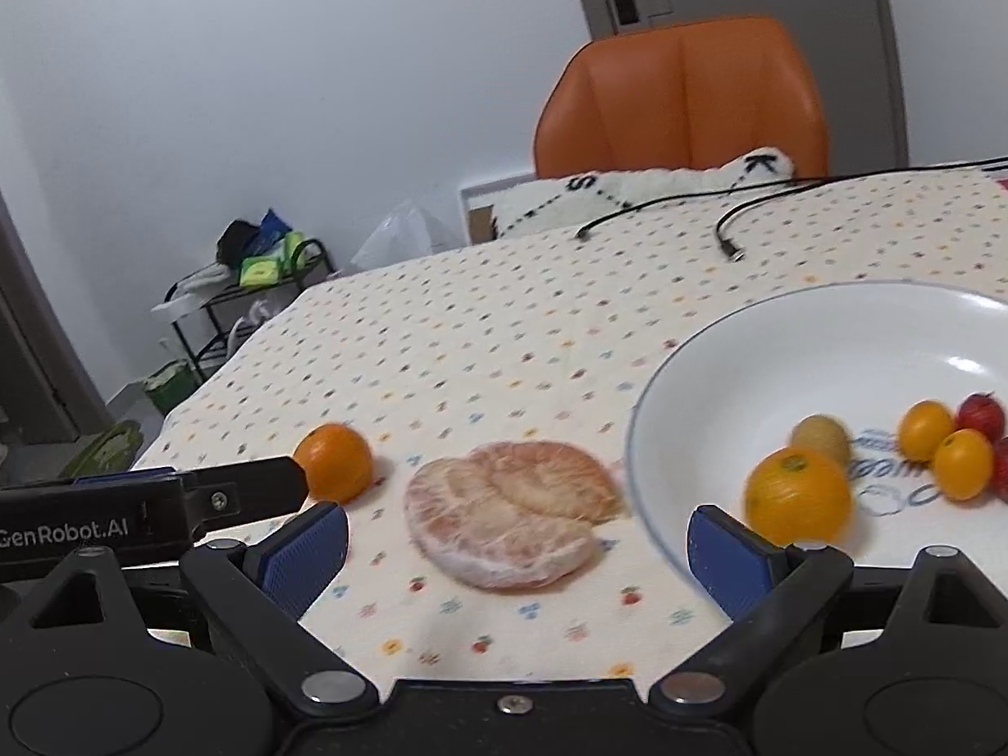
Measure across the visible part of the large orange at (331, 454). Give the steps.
True span ~ 4.0 cm
Endpoints: (319, 426), (351, 499)
Span in the image = sqrt((351 - 319)**2 + (499 - 426)**2) = 80 px
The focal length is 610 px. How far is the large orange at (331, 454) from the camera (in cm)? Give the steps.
Distance from the camera = focal length * true span / span in the image = 610 * 4.0 / 80 = 30.5 cm
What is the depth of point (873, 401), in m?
0.241
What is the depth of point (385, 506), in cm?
29.2
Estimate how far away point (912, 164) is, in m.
1.473
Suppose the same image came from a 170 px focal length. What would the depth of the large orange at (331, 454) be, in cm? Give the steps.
Distance from the camera = focal length * true span / span in the image = 170 * 4.0 / 80 = 8.5 cm
